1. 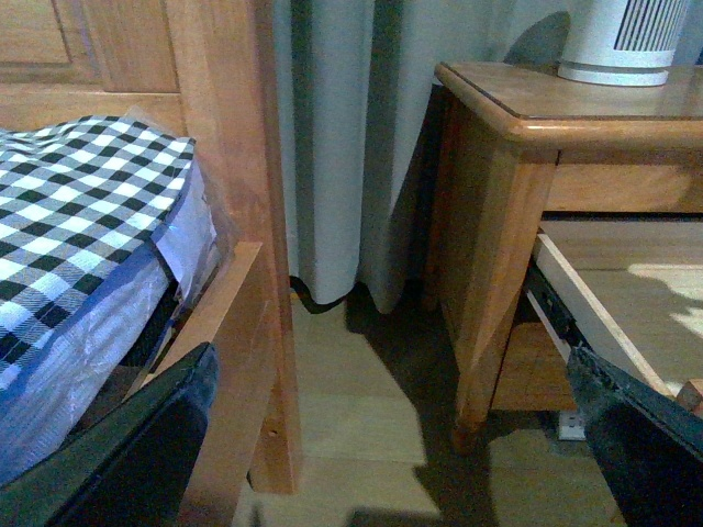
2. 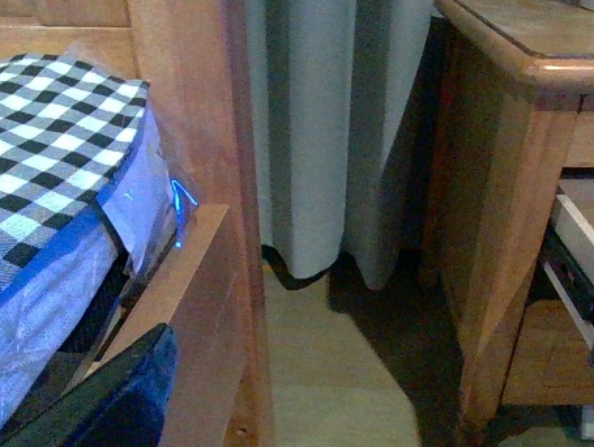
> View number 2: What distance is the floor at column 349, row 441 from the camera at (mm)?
662 millimeters
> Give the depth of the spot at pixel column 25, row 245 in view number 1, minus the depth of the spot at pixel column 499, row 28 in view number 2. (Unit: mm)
-244 millimeters
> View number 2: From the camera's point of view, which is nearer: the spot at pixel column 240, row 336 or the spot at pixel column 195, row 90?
the spot at pixel column 195, row 90
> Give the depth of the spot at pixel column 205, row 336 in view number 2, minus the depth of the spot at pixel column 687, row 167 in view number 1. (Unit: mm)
-64 millimeters
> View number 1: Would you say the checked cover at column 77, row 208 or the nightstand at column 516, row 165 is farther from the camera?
the nightstand
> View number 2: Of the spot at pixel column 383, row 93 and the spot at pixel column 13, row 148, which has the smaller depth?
the spot at pixel column 13, row 148
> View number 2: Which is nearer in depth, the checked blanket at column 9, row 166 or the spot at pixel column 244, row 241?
the checked blanket at column 9, row 166
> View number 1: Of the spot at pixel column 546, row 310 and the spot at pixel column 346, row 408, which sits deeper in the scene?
the spot at pixel column 346, row 408
